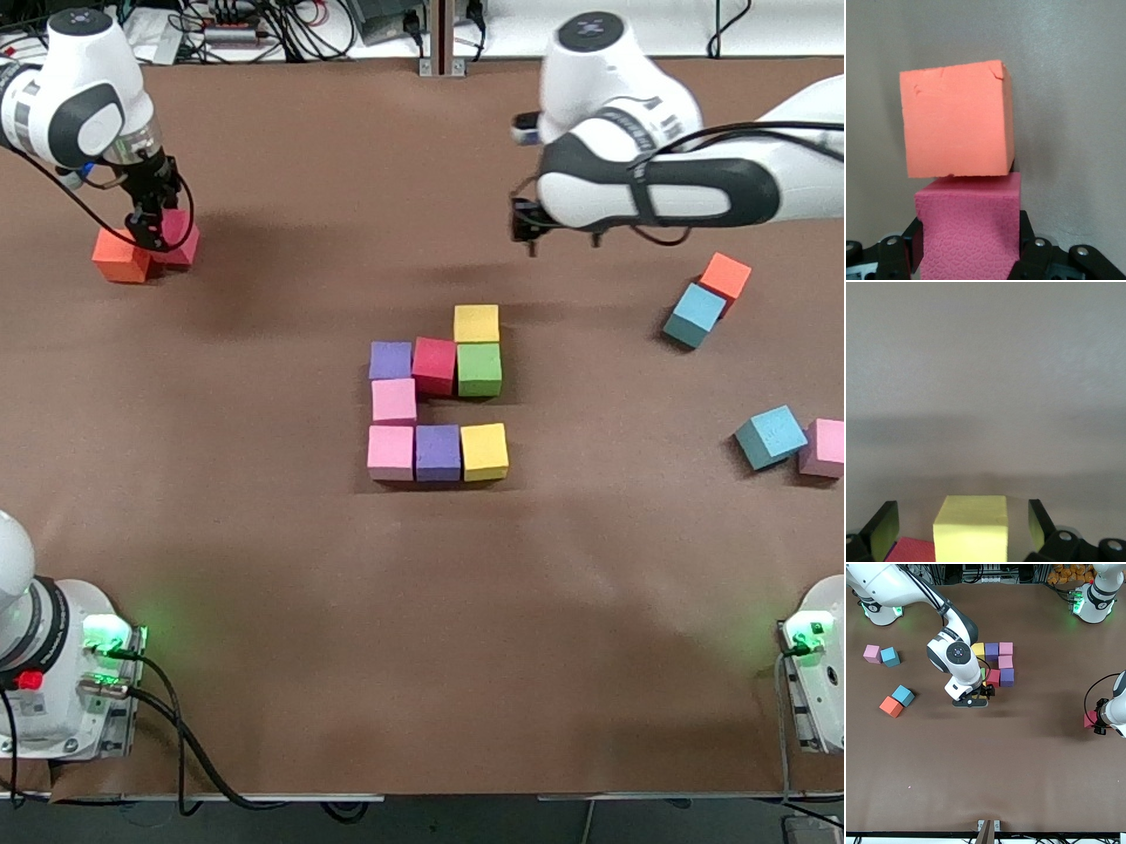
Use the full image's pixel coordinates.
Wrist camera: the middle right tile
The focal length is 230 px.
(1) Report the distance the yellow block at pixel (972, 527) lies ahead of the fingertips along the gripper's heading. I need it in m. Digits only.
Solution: 0.015
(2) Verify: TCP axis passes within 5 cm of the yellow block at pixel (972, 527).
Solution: yes
